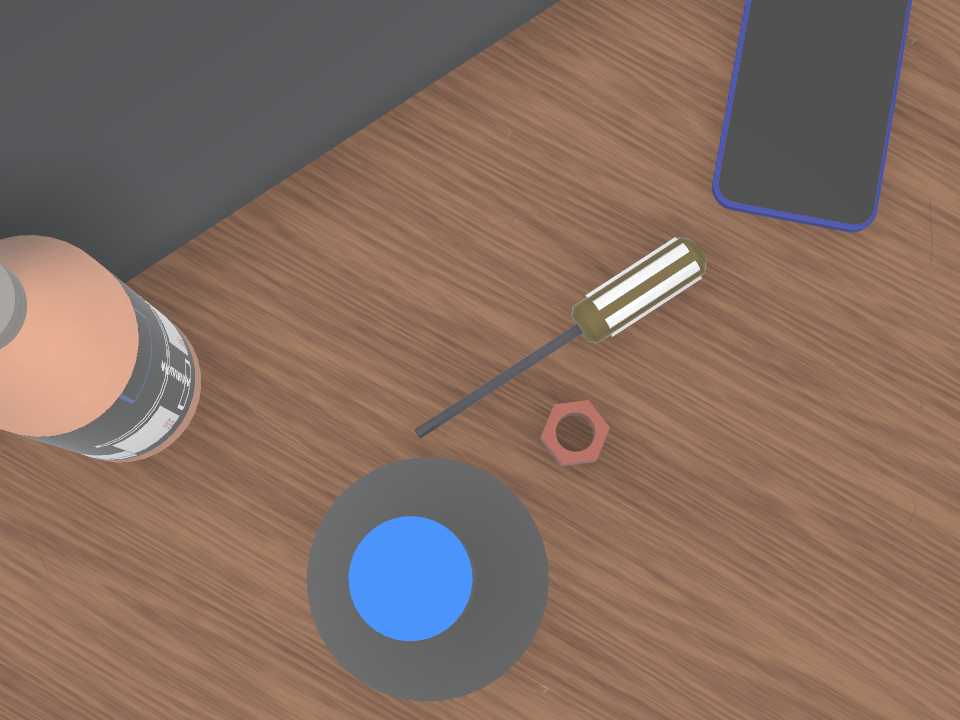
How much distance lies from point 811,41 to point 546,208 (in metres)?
0.139

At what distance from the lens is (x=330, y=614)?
0.483 m

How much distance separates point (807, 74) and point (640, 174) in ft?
0.281

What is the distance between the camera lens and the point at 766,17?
710mm

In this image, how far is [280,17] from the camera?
0.542 meters

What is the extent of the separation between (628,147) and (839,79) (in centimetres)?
9.7

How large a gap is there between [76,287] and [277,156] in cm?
16.1

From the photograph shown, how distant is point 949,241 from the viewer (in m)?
0.705

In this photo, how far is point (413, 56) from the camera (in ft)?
2.182

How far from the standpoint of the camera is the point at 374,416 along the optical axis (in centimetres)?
69.5

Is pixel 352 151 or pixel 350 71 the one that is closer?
pixel 350 71

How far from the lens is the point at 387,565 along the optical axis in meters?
0.388

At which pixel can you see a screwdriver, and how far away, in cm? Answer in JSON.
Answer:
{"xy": [605, 311], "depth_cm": 68.1}

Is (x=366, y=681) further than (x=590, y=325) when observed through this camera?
No

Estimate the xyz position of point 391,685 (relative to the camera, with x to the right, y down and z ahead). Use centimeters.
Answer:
(-2.7, 9.9, 48.8)

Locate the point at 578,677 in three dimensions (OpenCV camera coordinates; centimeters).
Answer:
(4.2, 13.5, 68.0)

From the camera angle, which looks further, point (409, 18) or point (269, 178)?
point (269, 178)

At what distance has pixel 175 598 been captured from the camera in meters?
0.685
